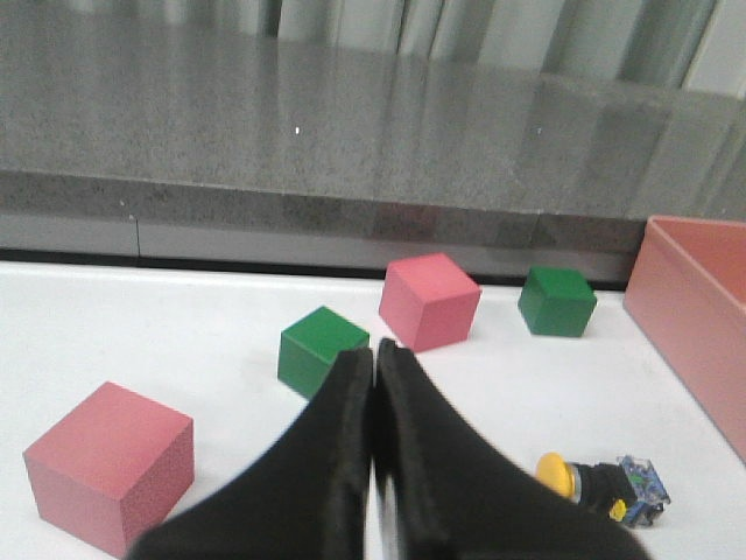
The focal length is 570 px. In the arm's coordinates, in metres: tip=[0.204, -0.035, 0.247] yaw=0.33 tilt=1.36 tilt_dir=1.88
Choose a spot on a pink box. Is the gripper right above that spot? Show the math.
Pink box: at (110, 469)
Spot straight below the gripper: below the picture
Gap right in the picture ≈ -0.112 m
Gap up in the picture ≈ 0.112 m
Picture right, in the arm's axes = (cos(yaw), sin(yaw)) = (cos(0.33), sin(0.33)) = (0.946, 0.324)
Picture up, in the arm's axes = (-sin(yaw), cos(yaw)) = (-0.324, 0.946)
Move = gap right × picture right + gap up × picture up = -0.112 × (0.946, 0.324) + 0.112 × (-0.324, 0.946) = (-0.142, 0.070) m
Goal = tip + move = (0.204, -0.035) + (-0.142, 0.070) = (0.062, 0.035) m
Length of the move = √((-0.142)² + 0.070²) = 0.158 m
Lined up (within 0.02 m)? 0.158 ≥ 0.02, so no
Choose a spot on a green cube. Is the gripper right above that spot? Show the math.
Green cube: at (311, 343)
Spot straight below the gripper: below the picture
Gap right in the picture ≈ -0.018 m
Gap up in the picture ≈ 0.234 m
Picture right, in the arm's axes = (cos(yaw), sin(yaw)) = (cos(0.33), sin(0.33)) = (0.946, 0.324)
Picture up, in the arm's axes = (-sin(yaw), cos(yaw)) = (-0.324, 0.946)
Move = gap right × picture right + gap up × picture up = -0.018 × (0.946, 0.324) + 0.234 × (-0.324, 0.946) = (-0.093, 0.216) m
Goal = tip + move = (0.204, -0.035) + (-0.093, 0.216) = (0.111, 0.181) m
Length of the move = √((-0.093)² + 0.216²) = 0.235 m
Lined up (within 0.02 m)? 0.235 ≥ 0.02, so no
